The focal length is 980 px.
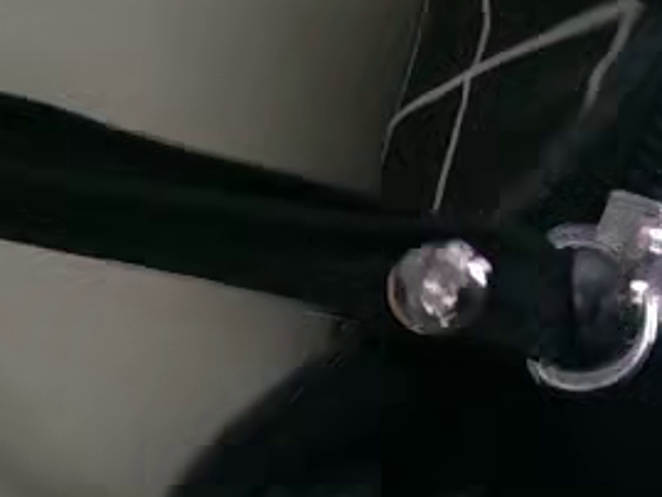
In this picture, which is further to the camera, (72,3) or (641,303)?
(72,3)

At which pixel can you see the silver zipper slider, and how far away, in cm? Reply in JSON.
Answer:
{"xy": [650, 239], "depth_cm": 7.1}

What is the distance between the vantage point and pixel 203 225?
71mm

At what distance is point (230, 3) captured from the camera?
16.6 centimetres

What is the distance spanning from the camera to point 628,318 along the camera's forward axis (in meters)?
0.070

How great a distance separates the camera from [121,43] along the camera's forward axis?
0.148m

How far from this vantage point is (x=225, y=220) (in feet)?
0.232

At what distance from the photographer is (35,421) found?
0.430 feet

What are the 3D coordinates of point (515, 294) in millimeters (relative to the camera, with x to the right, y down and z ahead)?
(13, 3, 68)

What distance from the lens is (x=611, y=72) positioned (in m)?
0.077

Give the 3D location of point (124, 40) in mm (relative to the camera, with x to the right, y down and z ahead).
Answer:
(-29, -30, 149)

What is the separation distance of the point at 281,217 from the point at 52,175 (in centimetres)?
1.7

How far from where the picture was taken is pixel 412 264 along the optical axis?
0.068 m

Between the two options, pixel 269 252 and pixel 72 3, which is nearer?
pixel 269 252
